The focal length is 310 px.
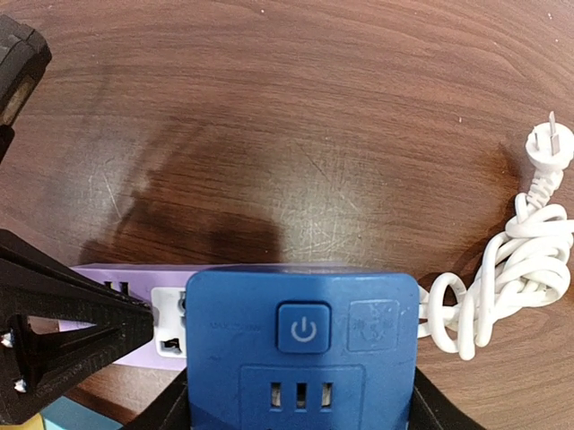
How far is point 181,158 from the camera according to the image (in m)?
0.16

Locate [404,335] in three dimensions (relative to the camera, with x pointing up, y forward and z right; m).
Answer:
(-0.031, 0.069, 0.028)

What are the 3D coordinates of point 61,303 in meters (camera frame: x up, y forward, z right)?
(-0.031, 0.081, -0.079)

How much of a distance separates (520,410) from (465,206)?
175 millimetres

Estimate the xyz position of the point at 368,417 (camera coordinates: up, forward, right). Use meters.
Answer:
(-0.053, 0.065, 0.020)

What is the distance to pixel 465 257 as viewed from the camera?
16.4 cm

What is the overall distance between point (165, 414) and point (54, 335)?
0.09 meters

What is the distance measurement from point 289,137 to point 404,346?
12.8cm

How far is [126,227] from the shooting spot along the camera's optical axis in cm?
15.9

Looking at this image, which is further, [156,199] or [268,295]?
[156,199]

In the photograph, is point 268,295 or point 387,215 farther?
point 387,215

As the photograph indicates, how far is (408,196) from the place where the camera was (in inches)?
6.52

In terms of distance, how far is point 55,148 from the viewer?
162mm

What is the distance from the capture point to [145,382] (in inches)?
5.96

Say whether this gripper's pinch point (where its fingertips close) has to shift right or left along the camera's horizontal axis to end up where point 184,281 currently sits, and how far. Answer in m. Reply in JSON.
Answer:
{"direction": "left", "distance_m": 0.049}

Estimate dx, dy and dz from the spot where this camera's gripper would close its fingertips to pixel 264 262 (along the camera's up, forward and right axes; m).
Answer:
(0.028, 0.068, -0.016)

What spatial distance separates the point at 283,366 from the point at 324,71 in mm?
163

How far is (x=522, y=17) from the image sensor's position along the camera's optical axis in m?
0.18

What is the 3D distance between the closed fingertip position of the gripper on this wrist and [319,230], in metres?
0.09

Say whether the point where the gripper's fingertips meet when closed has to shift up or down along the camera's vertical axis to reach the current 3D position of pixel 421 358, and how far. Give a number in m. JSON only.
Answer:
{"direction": "down", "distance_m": 0.033}

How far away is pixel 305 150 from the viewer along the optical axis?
0.545 feet

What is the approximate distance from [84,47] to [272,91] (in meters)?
0.15

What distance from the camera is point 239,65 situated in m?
0.17

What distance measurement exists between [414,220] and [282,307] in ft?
0.40
